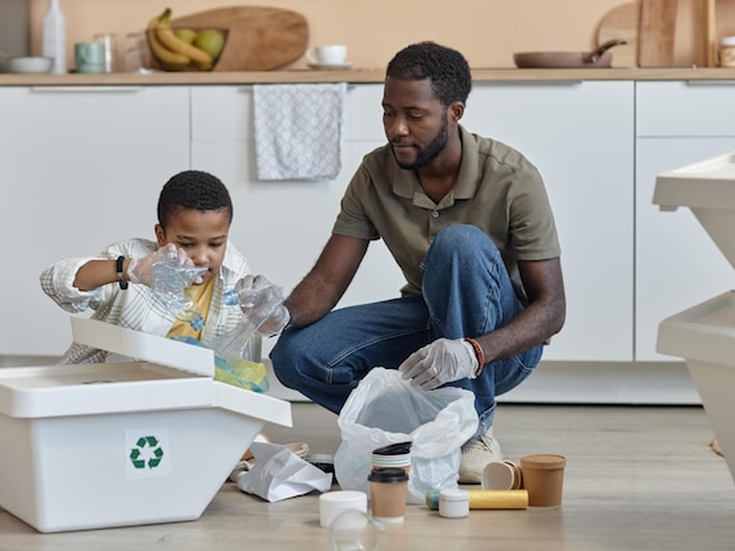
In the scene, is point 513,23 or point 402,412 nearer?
point 402,412

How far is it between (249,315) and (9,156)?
156 centimetres

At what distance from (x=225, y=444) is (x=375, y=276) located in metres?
1.55

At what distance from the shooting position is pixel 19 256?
3.88m

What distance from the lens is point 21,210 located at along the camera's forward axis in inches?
152

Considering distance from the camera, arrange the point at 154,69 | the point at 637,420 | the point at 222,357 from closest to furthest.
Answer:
the point at 222,357
the point at 637,420
the point at 154,69

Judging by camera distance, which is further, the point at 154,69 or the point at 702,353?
the point at 154,69

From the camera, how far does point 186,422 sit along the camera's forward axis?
2227 mm

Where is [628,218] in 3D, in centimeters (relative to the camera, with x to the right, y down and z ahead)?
(74, -16, 369)

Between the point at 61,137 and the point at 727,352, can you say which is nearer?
the point at 727,352

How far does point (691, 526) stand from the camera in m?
2.25

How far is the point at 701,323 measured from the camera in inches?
84.3

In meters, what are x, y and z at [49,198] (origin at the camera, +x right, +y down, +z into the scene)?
(-0.94, -0.23, 3.86)

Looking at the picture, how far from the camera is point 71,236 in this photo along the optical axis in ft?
12.6

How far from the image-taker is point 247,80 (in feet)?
12.3

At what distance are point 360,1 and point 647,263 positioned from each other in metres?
1.29

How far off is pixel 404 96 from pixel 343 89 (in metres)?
1.05

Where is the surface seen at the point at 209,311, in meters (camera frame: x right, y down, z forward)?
(-0.32, 0.07, 2.64)

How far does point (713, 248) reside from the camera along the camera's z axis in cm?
367

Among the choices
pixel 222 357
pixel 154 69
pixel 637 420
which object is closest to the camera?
pixel 222 357

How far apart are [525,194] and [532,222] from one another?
0.06m

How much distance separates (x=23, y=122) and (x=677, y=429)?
6.74ft

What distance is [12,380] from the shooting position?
2.34m
